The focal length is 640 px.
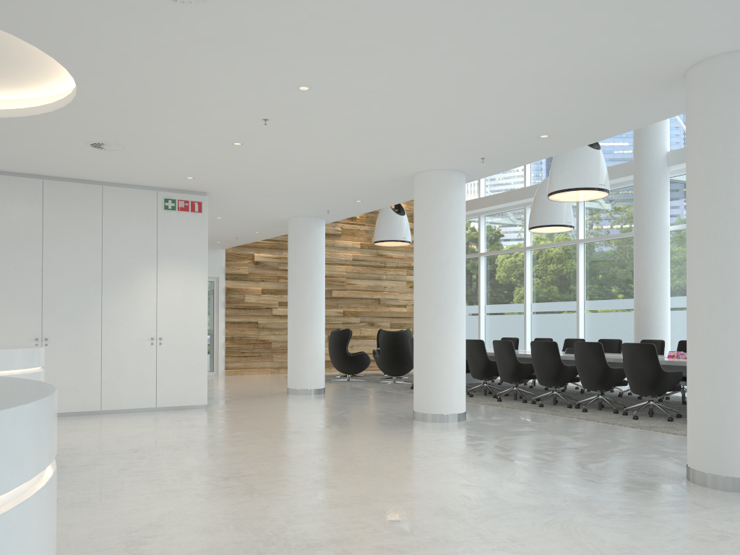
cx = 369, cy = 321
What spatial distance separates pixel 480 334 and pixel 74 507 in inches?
553

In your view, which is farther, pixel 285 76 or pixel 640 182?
pixel 640 182

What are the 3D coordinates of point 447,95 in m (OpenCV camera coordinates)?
(0.65, -1.90, 5.39)

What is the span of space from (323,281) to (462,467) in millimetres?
6501

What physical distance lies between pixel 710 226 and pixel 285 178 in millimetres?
5306

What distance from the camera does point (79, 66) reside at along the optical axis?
15.7ft

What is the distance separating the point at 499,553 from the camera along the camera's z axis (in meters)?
3.25

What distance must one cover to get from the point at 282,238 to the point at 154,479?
12.1m

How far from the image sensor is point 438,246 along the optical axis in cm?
785

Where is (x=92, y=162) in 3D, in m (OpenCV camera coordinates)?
(-3.29, -1.88, 7.58)

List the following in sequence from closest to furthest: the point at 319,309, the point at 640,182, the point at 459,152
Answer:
the point at 459,152 → the point at 319,309 → the point at 640,182

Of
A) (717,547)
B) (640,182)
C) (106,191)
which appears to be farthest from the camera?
(640,182)

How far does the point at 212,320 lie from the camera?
15615 mm

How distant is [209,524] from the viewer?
372 cm

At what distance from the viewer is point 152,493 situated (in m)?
4.41

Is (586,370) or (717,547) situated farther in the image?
(586,370)

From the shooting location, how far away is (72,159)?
24.4 feet

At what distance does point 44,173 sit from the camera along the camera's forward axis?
8118mm

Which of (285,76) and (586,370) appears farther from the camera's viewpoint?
(586,370)

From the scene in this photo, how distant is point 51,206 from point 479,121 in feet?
18.3

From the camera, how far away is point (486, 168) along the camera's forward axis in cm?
779

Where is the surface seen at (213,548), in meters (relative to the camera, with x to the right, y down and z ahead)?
(-0.81, 1.17, 3.31)

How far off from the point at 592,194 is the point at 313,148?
447 cm
